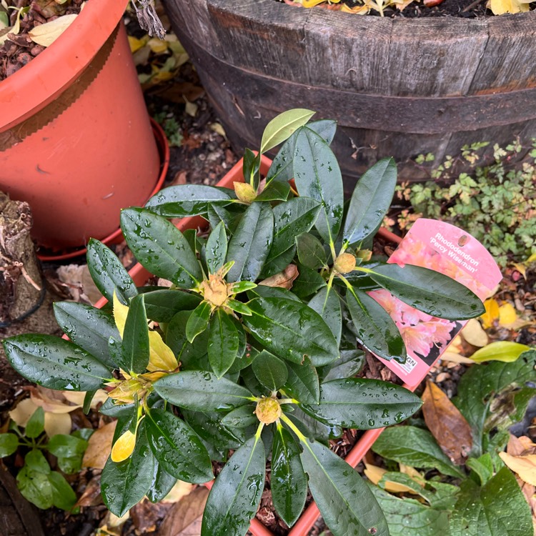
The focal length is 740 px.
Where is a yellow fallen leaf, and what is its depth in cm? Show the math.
Position in the image: (499, 351)
Edges: (470, 356), (529, 348)
Size in the image = sqrt((529 - 470)**2 + (356 - 348)**2) = 60 px
True size ~ 5.5 cm
Depth = focal length * true size / size in the image = 740 * 5.5 / 60 = 67.8 cm
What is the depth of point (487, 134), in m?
0.64
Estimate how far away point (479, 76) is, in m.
0.57
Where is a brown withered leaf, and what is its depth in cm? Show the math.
Position in the image: (447, 424)
Edges: (427, 382), (464, 460)
Size in the image = sqrt((464 - 427)**2 + (460 - 382)**2) = 86 px
True size ~ 7.9 cm
Depth = focal length * true size / size in the image = 740 * 7.9 / 86 = 68.0 cm
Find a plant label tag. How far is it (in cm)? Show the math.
Position in the image: (447, 262)
Edges: (406, 384), (457, 228)
Size in the image = sqrt((457 - 406)**2 + (384 - 228)**2) = 164 px
True size ~ 12.4 cm
Depth = focal length * true size / size in the image = 740 * 12.4 / 164 = 56.0 cm
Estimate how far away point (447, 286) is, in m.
0.50
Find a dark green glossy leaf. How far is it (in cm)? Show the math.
Position in the image: (363, 404)
Edges: (301, 407), (422, 404)
Size in the image = sqrt((422 - 301)**2 + (407 - 404)**2) = 121 px
True size ~ 8.0 cm
Depth = focal length * true size / size in the image = 740 * 8.0 / 121 = 48.9 cm
